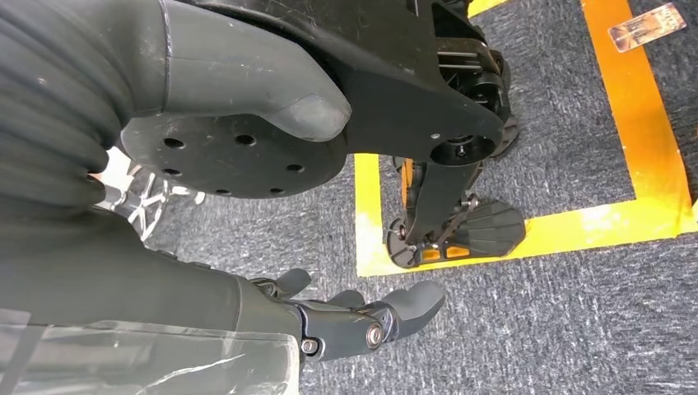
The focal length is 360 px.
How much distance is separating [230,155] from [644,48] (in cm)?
71.3

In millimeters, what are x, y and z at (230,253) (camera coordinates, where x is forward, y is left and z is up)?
(963, 317, -141)

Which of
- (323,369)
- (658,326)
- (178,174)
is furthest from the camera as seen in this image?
(323,369)

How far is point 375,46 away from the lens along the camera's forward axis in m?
0.184

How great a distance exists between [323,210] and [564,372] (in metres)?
0.545

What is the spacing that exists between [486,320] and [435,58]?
491 millimetres

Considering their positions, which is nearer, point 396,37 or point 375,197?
point 396,37

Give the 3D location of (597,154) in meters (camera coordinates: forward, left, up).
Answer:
(0.563, -0.402, 0.076)

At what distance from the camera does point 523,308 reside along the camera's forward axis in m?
0.554

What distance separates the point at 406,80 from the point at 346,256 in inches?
23.53

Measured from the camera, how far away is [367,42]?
0.181 metres

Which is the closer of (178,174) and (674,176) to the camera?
(178,174)

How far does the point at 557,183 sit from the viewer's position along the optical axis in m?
0.582

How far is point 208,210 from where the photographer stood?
1.077 meters

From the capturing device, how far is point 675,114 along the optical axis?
0.526 m

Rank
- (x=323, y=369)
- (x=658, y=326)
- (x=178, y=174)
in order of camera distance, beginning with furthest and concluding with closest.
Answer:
1. (x=323, y=369)
2. (x=658, y=326)
3. (x=178, y=174)

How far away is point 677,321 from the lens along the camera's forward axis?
456 mm

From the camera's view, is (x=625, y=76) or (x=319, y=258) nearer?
(x=625, y=76)

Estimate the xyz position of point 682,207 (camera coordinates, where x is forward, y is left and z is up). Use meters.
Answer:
(0.489, -0.466, -0.008)

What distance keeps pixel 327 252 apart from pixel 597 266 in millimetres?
499

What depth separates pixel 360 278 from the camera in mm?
729

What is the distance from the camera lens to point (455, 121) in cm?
23.4

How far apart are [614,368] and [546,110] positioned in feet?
1.366
